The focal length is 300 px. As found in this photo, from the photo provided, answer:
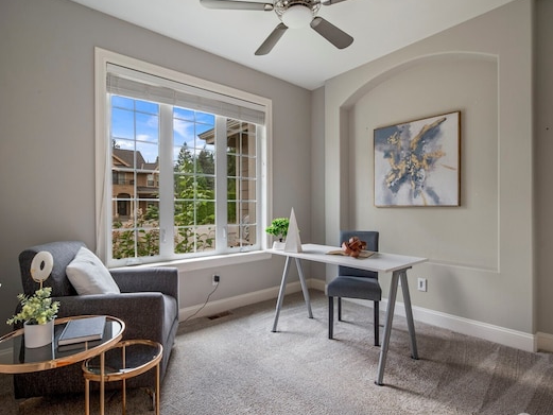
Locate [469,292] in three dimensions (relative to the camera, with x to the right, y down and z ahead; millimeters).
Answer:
(1757, 775, 2778)

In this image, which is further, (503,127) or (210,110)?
(210,110)

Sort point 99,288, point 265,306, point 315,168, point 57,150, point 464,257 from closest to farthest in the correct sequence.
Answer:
point 99,288, point 57,150, point 464,257, point 265,306, point 315,168

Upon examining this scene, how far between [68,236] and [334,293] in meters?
2.22

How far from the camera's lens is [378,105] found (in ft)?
11.6

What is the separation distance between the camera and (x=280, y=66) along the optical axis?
11.6 ft

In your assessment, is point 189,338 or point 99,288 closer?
point 99,288

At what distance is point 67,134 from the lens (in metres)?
2.38

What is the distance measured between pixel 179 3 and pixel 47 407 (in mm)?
2906

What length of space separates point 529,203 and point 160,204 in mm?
3180

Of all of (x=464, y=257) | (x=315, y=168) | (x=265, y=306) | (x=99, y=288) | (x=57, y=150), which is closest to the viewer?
(x=99, y=288)

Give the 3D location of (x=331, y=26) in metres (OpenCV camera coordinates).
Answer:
(0.39, -1.29, 2.19)

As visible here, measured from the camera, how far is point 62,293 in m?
1.70

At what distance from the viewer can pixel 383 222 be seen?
3.48 meters

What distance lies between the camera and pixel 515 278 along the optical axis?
2.52 metres

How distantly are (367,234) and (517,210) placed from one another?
3.89 ft

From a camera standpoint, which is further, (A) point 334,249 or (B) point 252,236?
(B) point 252,236

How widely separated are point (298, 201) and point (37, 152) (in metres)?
2.83

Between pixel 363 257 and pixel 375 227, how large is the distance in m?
1.23

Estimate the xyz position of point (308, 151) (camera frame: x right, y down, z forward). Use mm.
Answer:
(443, -783, 4259)

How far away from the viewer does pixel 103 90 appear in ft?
8.35

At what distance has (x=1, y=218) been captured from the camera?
2.10 metres

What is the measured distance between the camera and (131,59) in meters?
2.68
